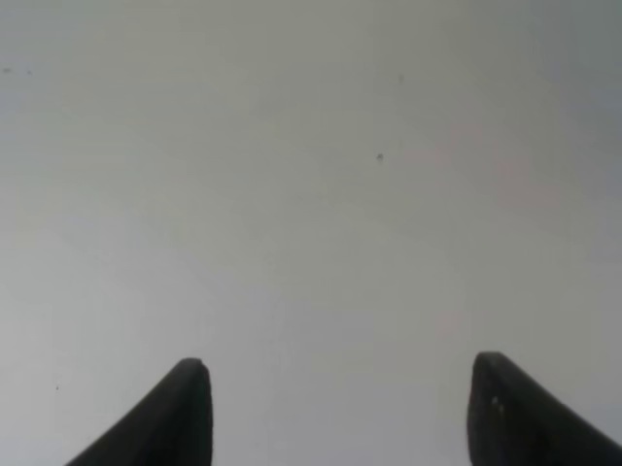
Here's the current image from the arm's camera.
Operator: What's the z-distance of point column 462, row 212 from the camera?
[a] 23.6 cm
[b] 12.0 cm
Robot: [a]
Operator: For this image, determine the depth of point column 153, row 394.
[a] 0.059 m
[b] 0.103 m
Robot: [b]
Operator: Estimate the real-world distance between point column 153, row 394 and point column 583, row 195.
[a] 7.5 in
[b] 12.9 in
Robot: [a]
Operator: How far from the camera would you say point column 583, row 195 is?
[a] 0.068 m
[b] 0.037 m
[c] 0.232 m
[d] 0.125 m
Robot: [c]
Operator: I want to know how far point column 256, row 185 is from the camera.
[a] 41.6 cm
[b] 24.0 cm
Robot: [b]
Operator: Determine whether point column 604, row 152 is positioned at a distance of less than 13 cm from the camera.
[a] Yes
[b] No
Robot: [b]
